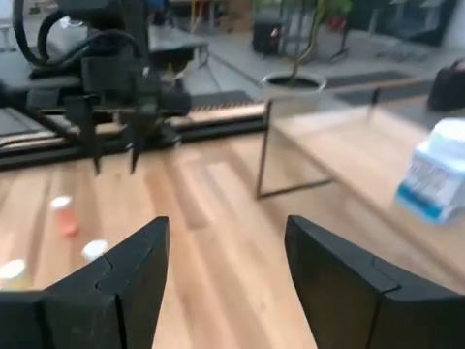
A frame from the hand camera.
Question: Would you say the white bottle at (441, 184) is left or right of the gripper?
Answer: Right

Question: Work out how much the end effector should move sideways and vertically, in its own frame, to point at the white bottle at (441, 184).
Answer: Right 7.6 inches, down 1.7 inches

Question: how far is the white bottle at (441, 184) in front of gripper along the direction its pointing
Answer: 5.8 inches

